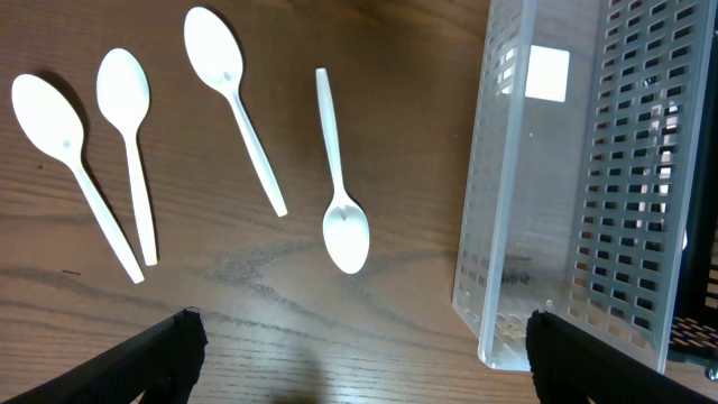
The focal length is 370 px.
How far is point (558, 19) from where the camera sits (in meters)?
0.318

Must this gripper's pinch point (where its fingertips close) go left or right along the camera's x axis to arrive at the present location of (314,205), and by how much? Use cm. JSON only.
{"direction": "left", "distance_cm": 3.8}

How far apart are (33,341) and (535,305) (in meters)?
0.413

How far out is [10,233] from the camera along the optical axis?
0.893 feet

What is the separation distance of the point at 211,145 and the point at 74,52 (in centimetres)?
12.1

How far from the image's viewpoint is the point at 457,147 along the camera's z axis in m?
0.314

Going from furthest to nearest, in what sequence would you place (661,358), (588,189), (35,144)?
(588,189) → (35,144) → (661,358)

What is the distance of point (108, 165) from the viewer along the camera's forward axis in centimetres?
27.9

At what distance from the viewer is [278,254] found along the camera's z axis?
29.8cm

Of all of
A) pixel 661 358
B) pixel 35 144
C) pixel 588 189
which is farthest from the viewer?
pixel 588 189

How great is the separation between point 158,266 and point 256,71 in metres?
0.173

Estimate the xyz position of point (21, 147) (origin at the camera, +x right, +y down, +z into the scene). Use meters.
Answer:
(-0.256, -0.041, 0.271)

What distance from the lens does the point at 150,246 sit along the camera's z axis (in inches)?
11.20

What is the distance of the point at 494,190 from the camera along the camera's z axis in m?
0.250

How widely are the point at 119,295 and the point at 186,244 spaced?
65 millimetres

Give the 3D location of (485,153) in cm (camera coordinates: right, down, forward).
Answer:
(9.6, -3.9, 28.3)

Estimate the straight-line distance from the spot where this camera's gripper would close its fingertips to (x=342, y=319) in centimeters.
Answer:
22.2

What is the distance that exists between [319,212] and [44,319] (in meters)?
0.226

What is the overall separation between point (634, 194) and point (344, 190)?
0.723ft

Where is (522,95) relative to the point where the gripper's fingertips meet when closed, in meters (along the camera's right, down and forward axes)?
(0.101, -0.100, 0.131)

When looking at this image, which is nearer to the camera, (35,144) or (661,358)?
(661,358)

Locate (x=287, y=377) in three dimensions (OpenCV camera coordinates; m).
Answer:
(-0.062, 0.146, 0.303)

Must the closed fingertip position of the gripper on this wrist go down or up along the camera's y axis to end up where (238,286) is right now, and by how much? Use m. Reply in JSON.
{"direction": "down", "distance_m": 0.034}

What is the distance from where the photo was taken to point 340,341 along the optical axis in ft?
1.009

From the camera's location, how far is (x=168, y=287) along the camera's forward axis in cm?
28.8

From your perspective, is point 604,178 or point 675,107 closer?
point 675,107

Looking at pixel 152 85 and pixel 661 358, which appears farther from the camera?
pixel 152 85
